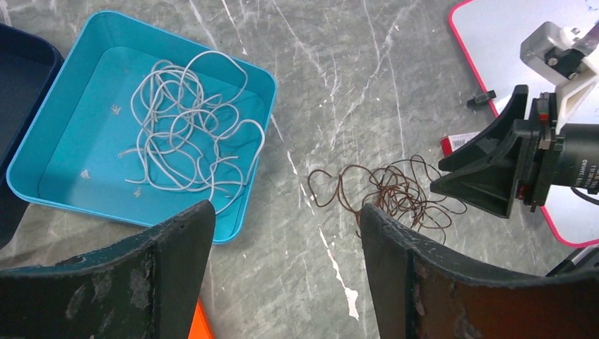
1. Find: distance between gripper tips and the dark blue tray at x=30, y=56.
314 mm away.
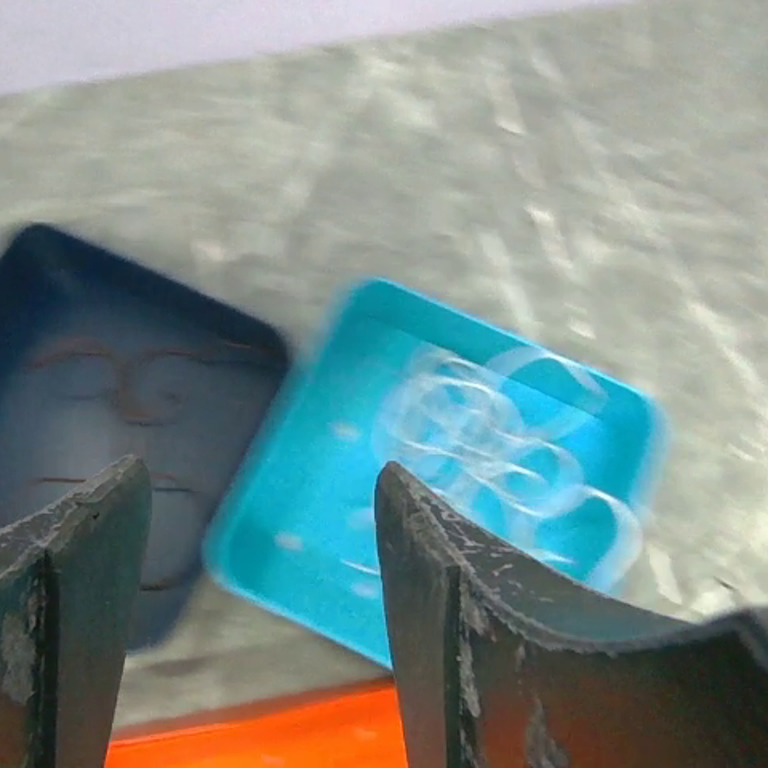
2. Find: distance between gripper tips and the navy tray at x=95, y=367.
297 mm away.
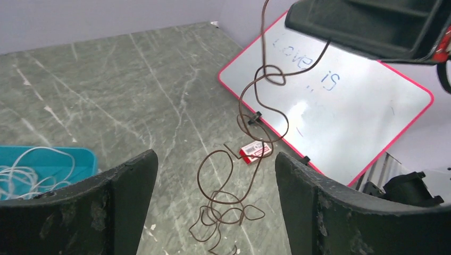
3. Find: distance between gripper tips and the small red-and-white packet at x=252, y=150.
357 mm away.
